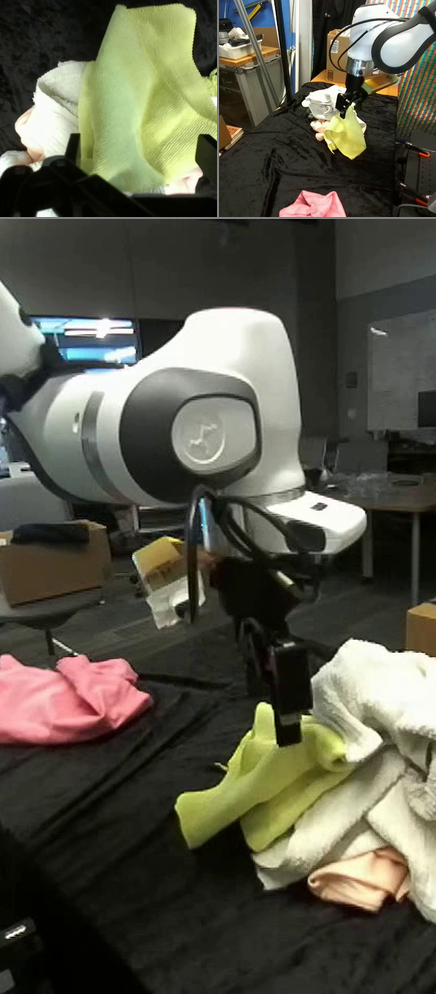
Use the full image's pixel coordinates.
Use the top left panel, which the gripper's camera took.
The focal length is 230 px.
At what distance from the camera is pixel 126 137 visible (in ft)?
0.662

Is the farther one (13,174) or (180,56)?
(180,56)

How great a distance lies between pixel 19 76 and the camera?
0.263 m

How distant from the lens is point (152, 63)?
0.730 ft

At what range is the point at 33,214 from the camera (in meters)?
0.112

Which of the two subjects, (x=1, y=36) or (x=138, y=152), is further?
(x=1, y=36)

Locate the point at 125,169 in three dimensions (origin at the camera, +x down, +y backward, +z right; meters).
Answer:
(0.052, -0.198, 0.014)

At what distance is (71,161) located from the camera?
0.390 ft

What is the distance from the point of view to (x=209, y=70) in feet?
0.899

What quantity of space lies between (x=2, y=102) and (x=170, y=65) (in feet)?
0.640

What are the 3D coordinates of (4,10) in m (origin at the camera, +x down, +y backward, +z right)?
(-0.103, -0.238, -0.108)

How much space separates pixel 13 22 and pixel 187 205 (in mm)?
239

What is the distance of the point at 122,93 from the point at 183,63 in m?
0.078

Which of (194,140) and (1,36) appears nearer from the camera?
(194,140)

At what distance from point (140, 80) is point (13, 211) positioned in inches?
6.37

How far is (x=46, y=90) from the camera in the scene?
0.237 meters

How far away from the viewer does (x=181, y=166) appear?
213 mm

